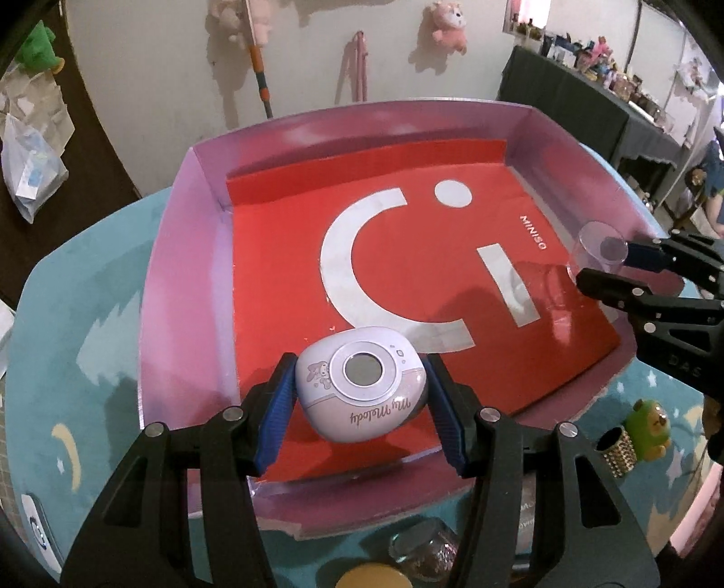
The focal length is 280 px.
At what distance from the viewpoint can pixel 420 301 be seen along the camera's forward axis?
6.60 inches

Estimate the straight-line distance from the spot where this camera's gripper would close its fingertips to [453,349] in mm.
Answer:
58

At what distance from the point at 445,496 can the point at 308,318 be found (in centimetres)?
12.0

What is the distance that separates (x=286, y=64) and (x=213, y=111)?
0.331 meters

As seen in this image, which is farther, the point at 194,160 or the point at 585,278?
the point at 194,160

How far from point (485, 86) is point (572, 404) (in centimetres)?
147.9

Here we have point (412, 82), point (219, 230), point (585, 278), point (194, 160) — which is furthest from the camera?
point (412, 82)

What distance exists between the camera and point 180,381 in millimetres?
99

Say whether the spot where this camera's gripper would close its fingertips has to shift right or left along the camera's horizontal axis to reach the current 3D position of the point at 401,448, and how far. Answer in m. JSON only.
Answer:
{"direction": "right", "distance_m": 0.021}

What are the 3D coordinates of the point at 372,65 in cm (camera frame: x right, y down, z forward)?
(5.0, -88.3, 84.3)

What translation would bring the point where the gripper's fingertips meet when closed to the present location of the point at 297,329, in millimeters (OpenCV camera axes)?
(-36, -11, 28)

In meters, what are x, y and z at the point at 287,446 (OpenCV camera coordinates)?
(-0.036, 0.080, 0.123)

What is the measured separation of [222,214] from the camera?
204 mm

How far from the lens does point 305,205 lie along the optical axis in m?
0.208

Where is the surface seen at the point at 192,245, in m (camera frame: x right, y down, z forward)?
(-0.101, -0.026, 0.145)

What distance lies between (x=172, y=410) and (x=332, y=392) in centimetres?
6.7

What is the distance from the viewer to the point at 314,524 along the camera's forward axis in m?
0.078

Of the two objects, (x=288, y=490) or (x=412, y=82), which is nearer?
(x=288, y=490)

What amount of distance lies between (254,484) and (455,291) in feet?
0.535

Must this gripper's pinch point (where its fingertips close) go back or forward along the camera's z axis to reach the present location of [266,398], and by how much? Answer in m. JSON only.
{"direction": "back", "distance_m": 0.047}

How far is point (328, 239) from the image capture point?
19.1 centimetres

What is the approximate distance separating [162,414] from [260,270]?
4.64 inches

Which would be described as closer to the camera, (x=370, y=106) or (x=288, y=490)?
(x=288, y=490)

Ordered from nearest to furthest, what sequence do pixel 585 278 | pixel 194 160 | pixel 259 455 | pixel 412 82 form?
pixel 259 455, pixel 585 278, pixel 194 160, pixel 412 82

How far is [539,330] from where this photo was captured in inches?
6.06

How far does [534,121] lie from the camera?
0.201 m

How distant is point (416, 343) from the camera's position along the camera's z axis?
15.3 cm
